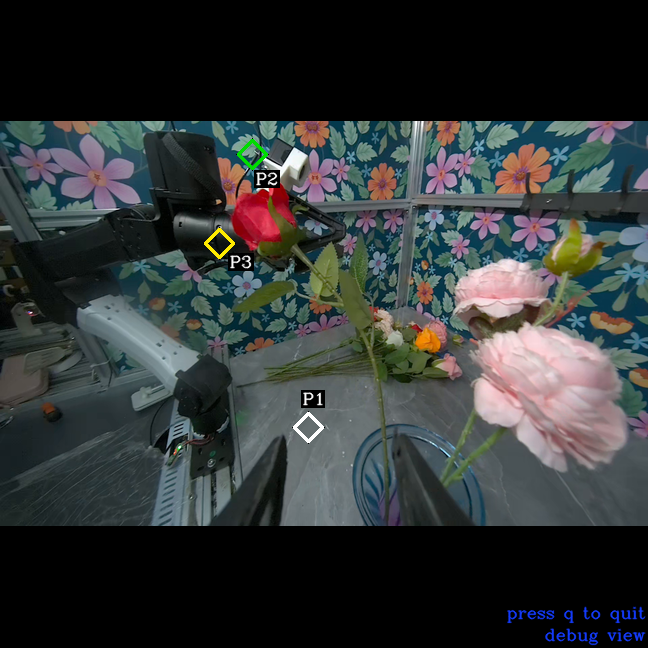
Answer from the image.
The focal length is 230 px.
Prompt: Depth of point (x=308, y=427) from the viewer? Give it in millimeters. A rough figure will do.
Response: 483

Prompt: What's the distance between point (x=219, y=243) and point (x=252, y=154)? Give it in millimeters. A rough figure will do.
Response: 476

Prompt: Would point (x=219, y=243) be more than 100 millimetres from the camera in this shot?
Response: Yes.

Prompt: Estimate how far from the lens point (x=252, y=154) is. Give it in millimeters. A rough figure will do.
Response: 608

